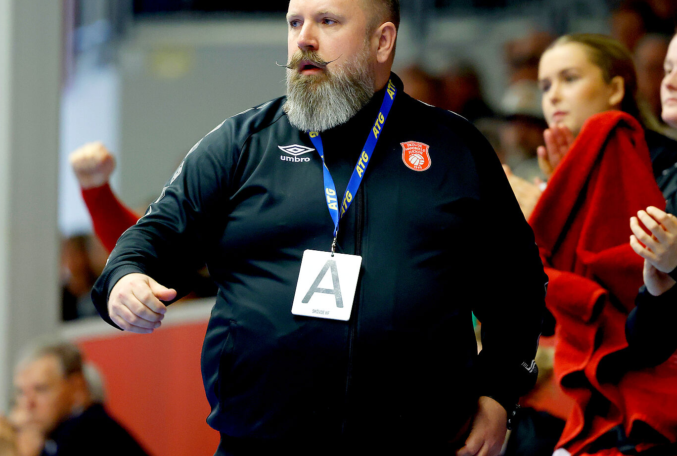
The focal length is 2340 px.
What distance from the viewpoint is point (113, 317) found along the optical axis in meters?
4.70

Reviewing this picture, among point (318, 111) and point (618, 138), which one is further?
point (618, 138)

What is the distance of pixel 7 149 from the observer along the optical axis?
11570 millimetres

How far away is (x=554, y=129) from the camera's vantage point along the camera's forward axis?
6.79 meters

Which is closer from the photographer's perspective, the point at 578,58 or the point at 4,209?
the point at 578,58

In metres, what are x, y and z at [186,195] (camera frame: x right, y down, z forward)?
(-0.34, -0.07, 5.27)

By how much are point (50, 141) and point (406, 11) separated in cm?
712

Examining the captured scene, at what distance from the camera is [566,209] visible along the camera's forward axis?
6.37 metres

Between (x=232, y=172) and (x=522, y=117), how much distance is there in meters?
7.36

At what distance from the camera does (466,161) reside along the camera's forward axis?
5.35m

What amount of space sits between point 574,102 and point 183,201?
2.16 meters

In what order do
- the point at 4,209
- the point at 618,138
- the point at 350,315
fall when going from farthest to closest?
the point at 4,209, the point at 618,138, the point at 350,315

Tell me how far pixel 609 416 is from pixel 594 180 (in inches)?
25.4

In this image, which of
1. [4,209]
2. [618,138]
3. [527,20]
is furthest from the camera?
[527,20]

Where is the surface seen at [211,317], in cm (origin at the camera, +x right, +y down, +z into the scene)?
(-29, 20, 526)

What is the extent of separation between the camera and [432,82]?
54.2ft

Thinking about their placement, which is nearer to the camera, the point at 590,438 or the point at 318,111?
the point at 318,111

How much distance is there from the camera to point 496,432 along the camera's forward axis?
5.15m

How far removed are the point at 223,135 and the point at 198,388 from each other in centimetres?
722

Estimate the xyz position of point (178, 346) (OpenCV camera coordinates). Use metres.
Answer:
(-0.87, 0.65, 12.72)

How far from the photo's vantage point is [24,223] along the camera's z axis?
11668 millimetres

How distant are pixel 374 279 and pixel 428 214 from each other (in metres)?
0.23

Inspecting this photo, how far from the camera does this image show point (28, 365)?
404 inches
